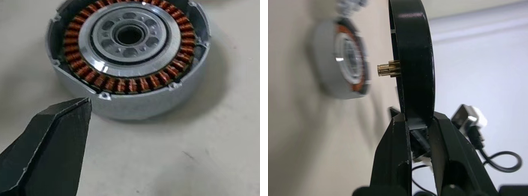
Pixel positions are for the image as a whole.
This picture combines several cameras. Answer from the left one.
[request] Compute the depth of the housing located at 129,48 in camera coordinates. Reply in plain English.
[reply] The camera is 6.4 inches from the housing located at 129,48.
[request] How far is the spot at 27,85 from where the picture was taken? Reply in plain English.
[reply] It's about 7.2 inches away.
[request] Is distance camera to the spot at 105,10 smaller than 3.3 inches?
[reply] No.
